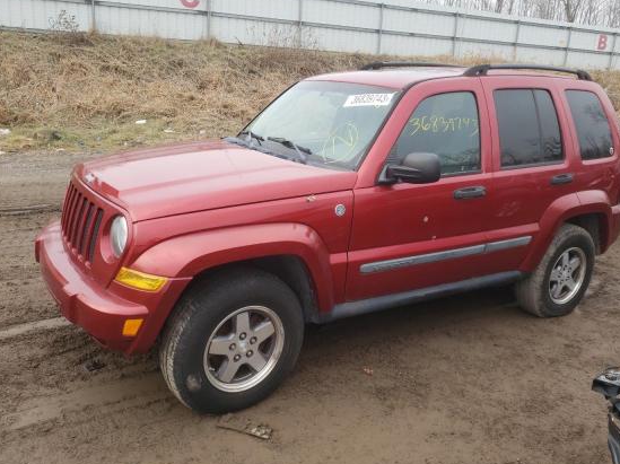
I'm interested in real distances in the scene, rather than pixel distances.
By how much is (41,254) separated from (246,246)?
1.44 meters

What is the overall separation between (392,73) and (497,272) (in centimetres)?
164

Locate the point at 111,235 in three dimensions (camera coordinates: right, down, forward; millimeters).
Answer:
(-1026, 17, 3130)

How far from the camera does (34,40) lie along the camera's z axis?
14752 millimetres

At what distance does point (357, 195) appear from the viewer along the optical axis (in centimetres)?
351

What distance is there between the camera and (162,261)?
2935 millimetres

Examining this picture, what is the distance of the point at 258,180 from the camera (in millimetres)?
3342

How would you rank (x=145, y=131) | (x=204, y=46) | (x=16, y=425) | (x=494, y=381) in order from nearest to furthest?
(x=16, y=425), (x=494, y=381), (x=145, y=131), (x=204, y=46)

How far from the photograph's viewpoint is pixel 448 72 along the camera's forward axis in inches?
169

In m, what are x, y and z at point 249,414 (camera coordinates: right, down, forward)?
(-0.34, 1.03, 3.40)

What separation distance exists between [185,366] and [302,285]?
2.62 ft

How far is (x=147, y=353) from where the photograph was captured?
3964 millimetres

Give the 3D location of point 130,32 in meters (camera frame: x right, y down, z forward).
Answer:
(-4.84, -5.39, 16.29)

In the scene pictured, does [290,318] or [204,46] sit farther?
[204,46]

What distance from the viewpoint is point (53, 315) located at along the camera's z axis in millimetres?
4423

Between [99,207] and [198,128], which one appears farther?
[198,128]

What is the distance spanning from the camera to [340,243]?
351 cm

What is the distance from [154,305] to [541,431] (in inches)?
88.3

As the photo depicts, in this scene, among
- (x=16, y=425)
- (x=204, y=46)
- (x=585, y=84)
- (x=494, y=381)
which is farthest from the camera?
(x=204, y=46)

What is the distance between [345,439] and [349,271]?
95cm

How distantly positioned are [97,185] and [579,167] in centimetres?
351

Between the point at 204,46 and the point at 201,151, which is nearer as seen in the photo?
the point at 201,151

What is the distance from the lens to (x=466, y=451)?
3190 millimetres
